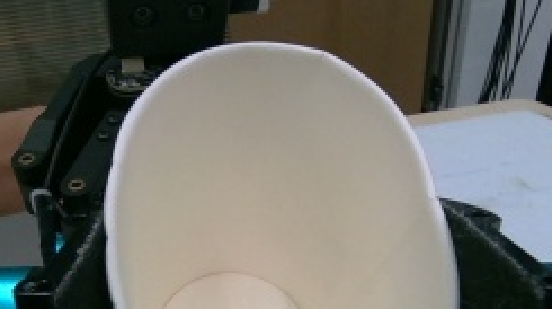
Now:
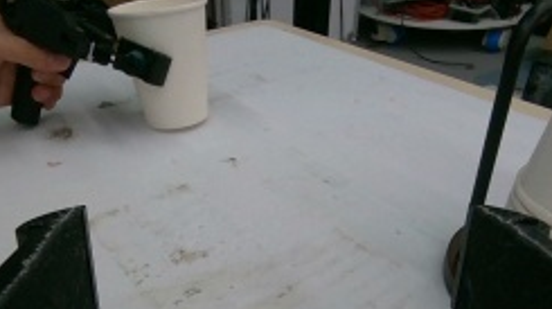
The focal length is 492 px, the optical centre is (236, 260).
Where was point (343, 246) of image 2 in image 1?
out of view
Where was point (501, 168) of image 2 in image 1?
out of view
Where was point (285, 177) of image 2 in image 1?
out of view
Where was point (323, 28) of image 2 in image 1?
out of view
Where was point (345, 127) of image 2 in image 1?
out of view
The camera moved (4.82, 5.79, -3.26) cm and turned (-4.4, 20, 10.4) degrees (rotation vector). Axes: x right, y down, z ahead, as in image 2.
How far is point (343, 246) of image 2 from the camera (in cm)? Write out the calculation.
In image 1: out of view, so can't triangulate
Depth by eye ~ 28.3 cm
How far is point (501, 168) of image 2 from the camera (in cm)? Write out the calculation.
In image 1: out of view, so can't triangulate
Depth by eye ~ 34.6 cm
